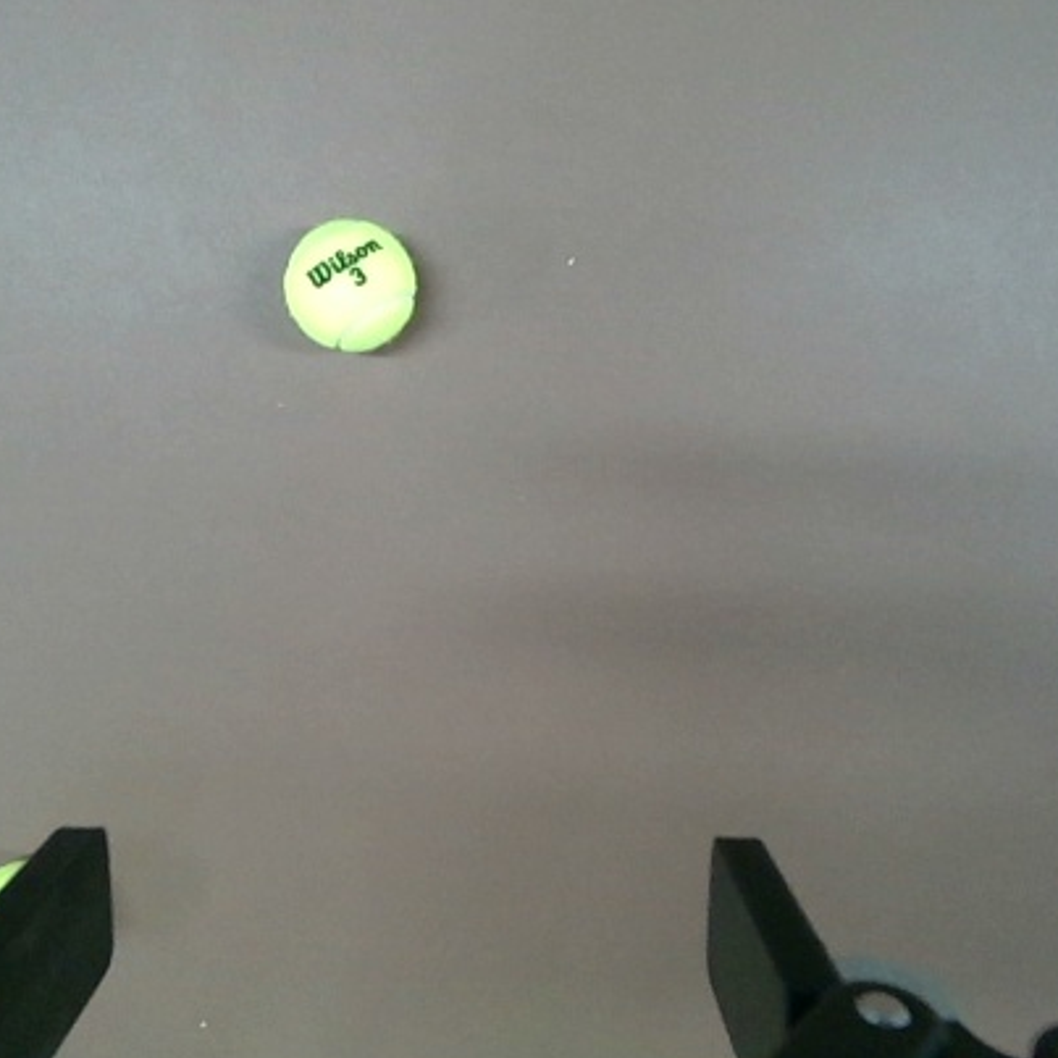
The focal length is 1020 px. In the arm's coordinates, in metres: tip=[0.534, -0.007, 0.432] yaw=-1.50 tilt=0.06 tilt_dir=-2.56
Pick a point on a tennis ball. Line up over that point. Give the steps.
Tennis ball: at (347, 282)
Spot straight below the gripper: (435, 511)
Error right in the image ~ -0.040 m
Error up in the image ~ 0.126 m
Image right, in the arm's axes = (cos(yaw), sin(yaw)) = (cos(-1.50), sin(-1.50)) = (0.071, -0.997)
Image up, in the arm's axes = (-sin(yaw), cos(yaw)) = (0.997, 0.071)
Move = error right * image right + error up * image up = -0.040 * (0.071, -0.997) + 0.126 * (0.997, 0.071) = (0.123, 0.049) m
Goal = tip + move = (0.534, -0.007) + (0.123, 0.049) = (0.657, 0.042) m
Length of the move = sqrt(0.123**2 + 0.049**2) = 0.132 m
Lined up before moving (within 0.02 m)? 0.132 >= 0.02, so no
